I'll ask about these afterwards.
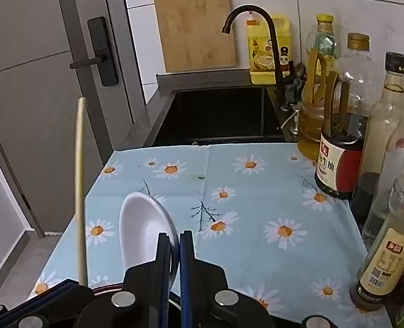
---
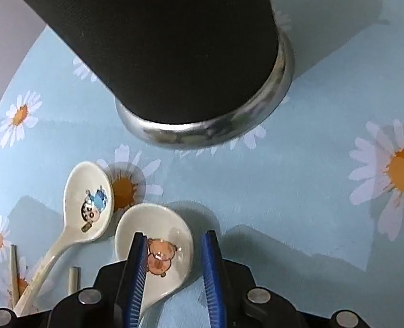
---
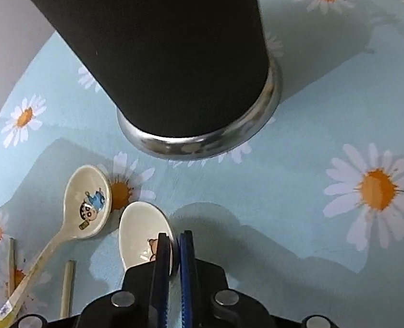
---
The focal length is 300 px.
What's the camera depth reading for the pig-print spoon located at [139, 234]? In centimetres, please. about 14.1 centimetres
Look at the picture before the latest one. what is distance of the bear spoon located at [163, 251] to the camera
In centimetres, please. about 13.9 centimetres
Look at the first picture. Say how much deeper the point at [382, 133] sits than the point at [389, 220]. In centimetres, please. about 9.3 centimetres
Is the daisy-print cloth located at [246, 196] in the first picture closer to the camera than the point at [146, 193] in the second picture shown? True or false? false
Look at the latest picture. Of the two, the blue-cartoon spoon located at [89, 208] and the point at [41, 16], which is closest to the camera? the blue-cartoon spoon located at [89, 208]
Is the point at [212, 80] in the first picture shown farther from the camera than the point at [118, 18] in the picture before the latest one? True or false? true
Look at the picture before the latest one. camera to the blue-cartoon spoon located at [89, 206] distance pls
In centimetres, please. about 16.5 centimetres
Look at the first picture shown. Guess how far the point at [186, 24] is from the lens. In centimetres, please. about 93.3 centimetres
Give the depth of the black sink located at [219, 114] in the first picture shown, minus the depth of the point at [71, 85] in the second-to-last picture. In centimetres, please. 80.1 centimetres
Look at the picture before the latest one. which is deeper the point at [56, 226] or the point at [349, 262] the point at [56, 226]
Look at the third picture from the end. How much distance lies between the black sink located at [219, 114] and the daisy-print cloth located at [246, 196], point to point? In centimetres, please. about 58.0 centimetres
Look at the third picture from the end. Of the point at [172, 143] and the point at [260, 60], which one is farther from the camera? the point at [260, 60]
